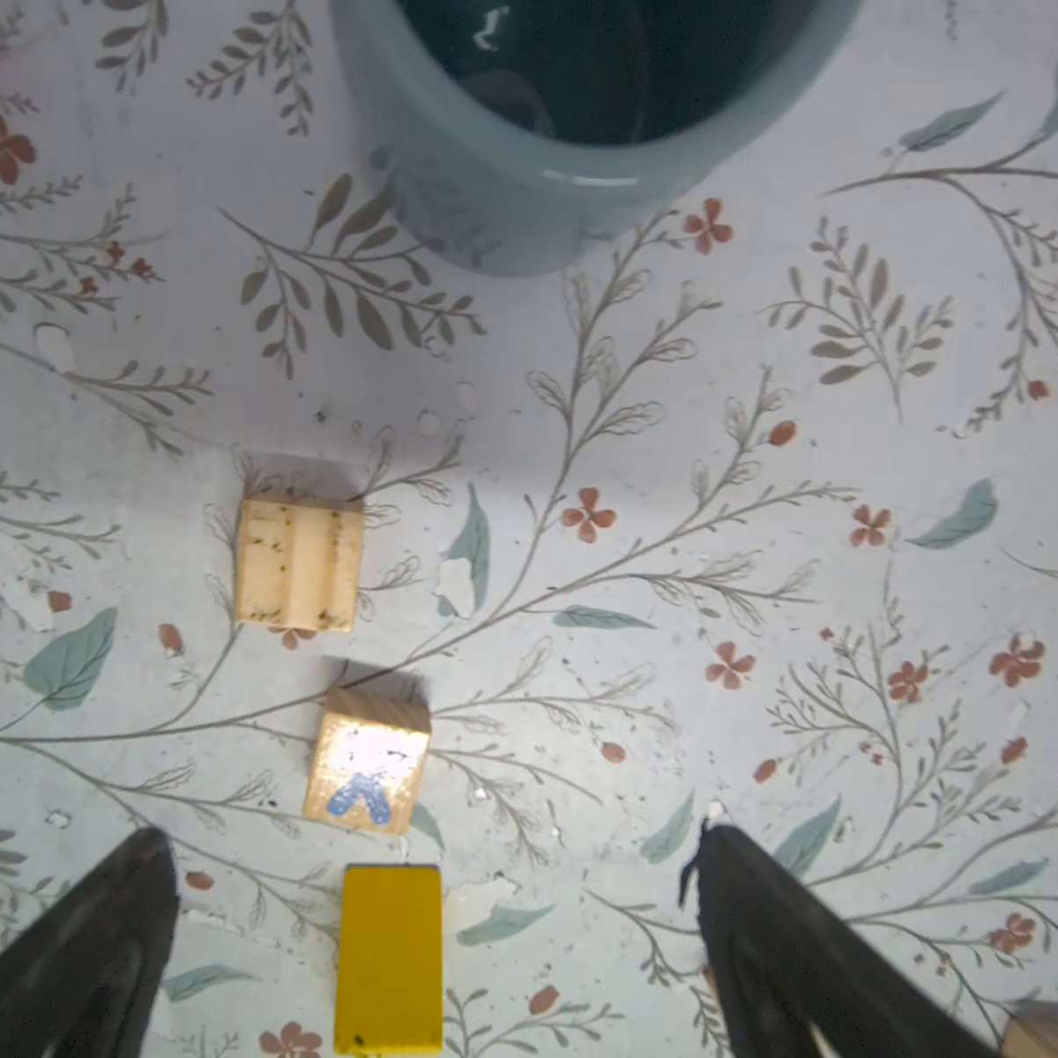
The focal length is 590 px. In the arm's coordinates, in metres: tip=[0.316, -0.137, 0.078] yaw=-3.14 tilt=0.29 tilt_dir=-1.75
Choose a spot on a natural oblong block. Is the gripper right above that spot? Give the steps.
Natural oblong block: pixel (301, 538)
Where the gripper would land: (424, 660)
Gap right in the picture ~ -0.030 m
Gap up in the picture ~ 0.038 m
Picture right, in the arm's axes = (cos(yaw), sin(yaw)) = (cos(-3.14), sin(-3.14)) = (-1.000, -0.002)
Picture up, in the arm's axes = (-sin(yaw), cos(yaw)) = (0.002, -1.000)
Move = gap right * picture right + gap up * picture up = -0.030 * (-1.000, -0.002) + 0.038 * (0.002, -1.000) = (0.030, -0.038) m
Goal = tip + move = (0.316, -0.137) + (0.030, -0.038) = (0.346, -0.175) m
Length of the move = sqrt(0.030**2 + (-0.038)**2) = 0.048 m
Lined up (within 0.02 m)? 0.048 >= 0.02, so no
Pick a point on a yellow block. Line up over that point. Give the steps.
Yellow block: pixel (390, 1004)
Where the gripper would land: (424, 660)
Gap right in the picture ~ -0.010 m
Gap up in the picture ~ -0.085 m
Picture right, in the arm's axes = (cos(yaw), sin(yaw)) = (cos(-3.14), sin(-3.14)) = (-1.000, -0.002)
Picture up, in the arm's axes = (-sin(yaw), cos(yaw)) = (0.002, -1.000)
Move = gap right * picture right + gap up * picture up = -0.010 * (-1.000, -0.002) + (-0.085) * (0.002, -1.000) = (0.010, 0.085) m
Goal = tip + move = (0.316, -0.137) + (0.010, 0.085) = (0.326, -0.052) m
Length of the move = sqrt(0.010**2 + 0.085**2) = 0.086 m
Already lined up (within 0.02 m)? 0.086 >= 0.02, so no
